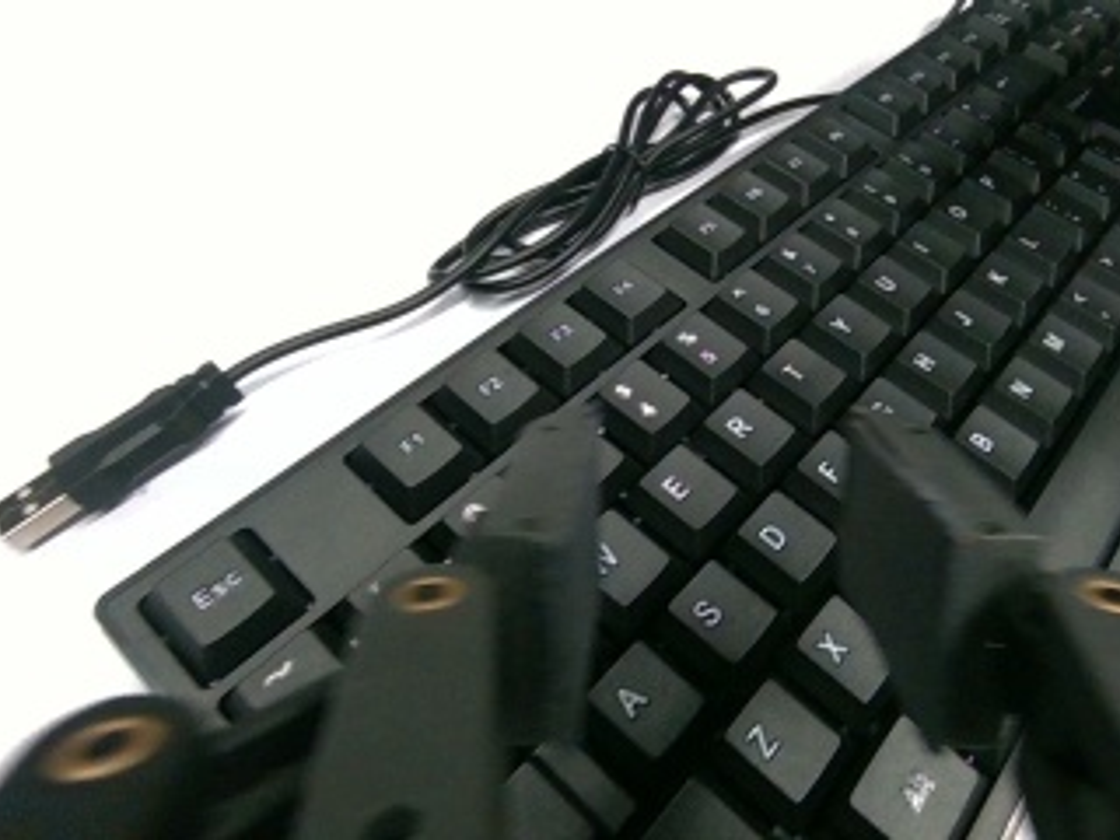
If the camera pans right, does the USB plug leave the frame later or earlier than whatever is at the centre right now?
earlier

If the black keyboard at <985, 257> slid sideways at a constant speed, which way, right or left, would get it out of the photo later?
left

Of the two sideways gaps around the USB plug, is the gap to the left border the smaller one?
yes

